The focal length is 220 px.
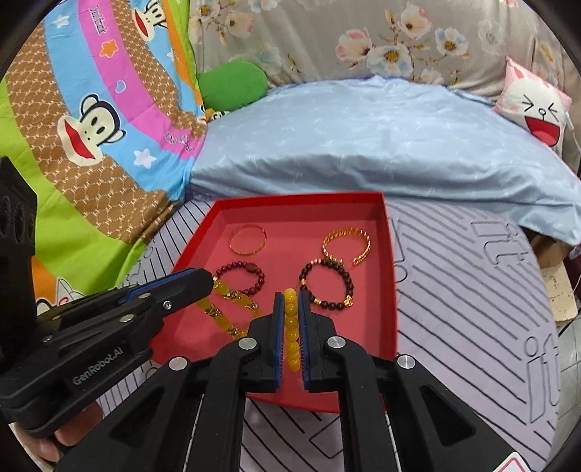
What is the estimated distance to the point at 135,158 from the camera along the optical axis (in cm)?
41.0

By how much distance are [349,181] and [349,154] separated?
0.052 meters

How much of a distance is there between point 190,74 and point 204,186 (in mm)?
634

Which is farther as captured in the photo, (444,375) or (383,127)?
(383,127)

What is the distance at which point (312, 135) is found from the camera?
0.453 m

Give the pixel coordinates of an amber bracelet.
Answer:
[229,309]

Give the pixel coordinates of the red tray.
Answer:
[390,291]

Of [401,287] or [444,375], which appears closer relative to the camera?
[444,375]

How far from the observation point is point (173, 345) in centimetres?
22.3

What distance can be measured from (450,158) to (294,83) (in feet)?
3.060

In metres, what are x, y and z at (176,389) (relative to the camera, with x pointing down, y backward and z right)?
(0.045, -0.052, -0.036)

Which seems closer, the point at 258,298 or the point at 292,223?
the point at 258,298

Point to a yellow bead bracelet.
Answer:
(291, 327)

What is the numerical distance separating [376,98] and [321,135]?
1.316 ft

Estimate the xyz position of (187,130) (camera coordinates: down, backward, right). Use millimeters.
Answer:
(-343, -566, -314)

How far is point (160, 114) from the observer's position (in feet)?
1.670

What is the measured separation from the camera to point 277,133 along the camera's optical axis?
0.505m

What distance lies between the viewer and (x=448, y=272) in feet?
0.697

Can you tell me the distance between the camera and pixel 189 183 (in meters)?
0.493

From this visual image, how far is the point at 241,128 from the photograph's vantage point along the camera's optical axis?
600 millimetres
